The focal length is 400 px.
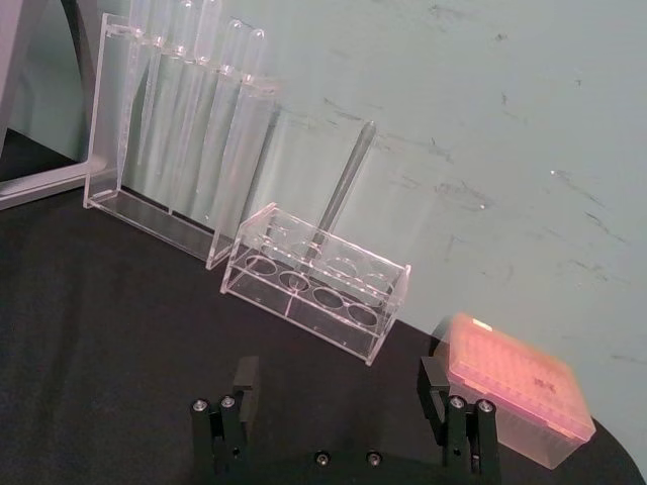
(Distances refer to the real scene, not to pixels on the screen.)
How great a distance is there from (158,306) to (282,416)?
13.5 centimetres

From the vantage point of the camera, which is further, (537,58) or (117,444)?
(537,58)

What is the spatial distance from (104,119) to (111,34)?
0.255 ft

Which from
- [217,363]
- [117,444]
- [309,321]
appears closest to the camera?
[117,444]

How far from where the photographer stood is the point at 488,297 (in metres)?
0.397

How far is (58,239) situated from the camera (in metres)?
0.350

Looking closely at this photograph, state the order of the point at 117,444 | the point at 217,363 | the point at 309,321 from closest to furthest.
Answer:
the point at 117,444, the point at 217,363, the point at 309,321

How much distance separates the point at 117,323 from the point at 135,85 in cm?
22.5

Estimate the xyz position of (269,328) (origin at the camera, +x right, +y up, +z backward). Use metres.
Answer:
(-0.045, -0.076, -0.349)

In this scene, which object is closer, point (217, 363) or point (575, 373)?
point (217, 363)

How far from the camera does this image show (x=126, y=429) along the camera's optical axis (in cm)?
23.3

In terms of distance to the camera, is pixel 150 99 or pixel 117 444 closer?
pixel 117 444

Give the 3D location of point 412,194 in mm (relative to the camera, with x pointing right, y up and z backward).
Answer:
(88, 46, -382)

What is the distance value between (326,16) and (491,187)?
0.696 ft

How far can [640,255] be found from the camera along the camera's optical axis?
1.131 feet

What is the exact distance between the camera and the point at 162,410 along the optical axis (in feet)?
0.824

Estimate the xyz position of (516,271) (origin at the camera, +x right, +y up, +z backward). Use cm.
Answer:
(18.7, -2.7, -38.0)

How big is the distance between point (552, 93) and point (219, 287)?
1.085ft

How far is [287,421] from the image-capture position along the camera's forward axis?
277mm

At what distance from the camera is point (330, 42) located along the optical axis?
355 millimetres

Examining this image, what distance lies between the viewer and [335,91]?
1.210 ft

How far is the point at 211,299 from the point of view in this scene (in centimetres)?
35.5

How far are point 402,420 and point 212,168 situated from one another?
313 mm
